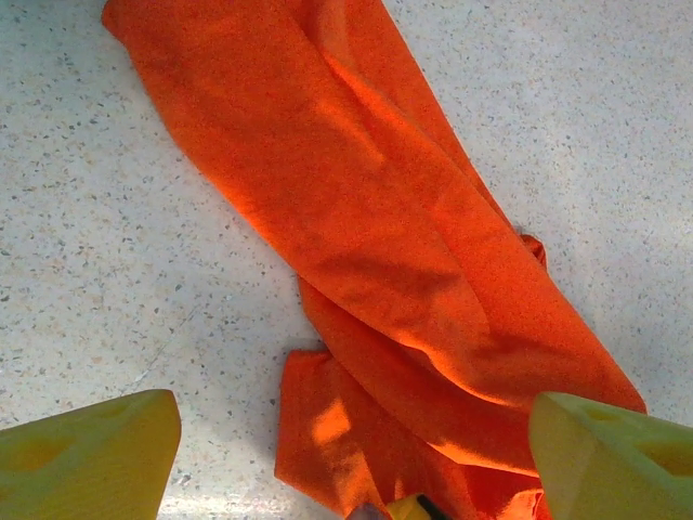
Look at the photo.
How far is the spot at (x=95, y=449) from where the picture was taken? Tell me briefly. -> Close to 6.6 centimeters.
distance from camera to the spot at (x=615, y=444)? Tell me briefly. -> 6.7 centimeters.
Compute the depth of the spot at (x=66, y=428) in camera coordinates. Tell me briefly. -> 7.2 centimeters.
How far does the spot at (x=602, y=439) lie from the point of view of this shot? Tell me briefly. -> About 6.8 centimeters from the camera.
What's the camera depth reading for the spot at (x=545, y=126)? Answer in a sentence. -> I'd estimate 36.9 centimeters.
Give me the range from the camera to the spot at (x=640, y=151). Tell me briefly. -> Somewhere near 40.6 centimeters.
